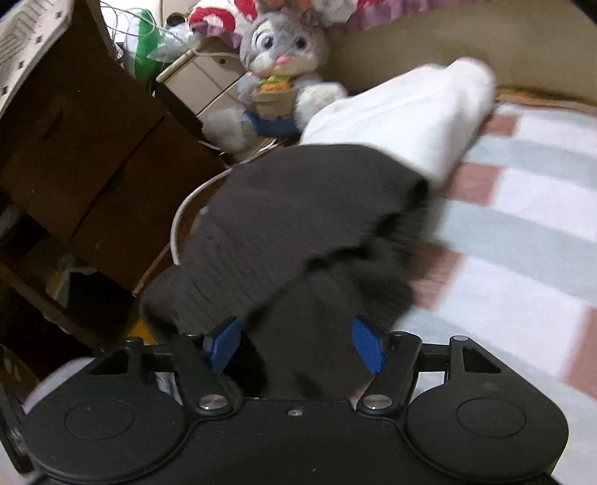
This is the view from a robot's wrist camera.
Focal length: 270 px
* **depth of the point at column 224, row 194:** 276 millimeters
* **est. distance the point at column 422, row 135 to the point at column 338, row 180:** 123 millimeters
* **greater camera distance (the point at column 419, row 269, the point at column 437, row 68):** The point at column 437, row 68
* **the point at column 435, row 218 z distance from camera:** 278 millimeters
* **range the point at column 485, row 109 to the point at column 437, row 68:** 107 millimeters
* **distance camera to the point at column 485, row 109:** 279 millimeters
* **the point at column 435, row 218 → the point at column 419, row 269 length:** 68 millimeters
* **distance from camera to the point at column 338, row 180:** 228 millimeters
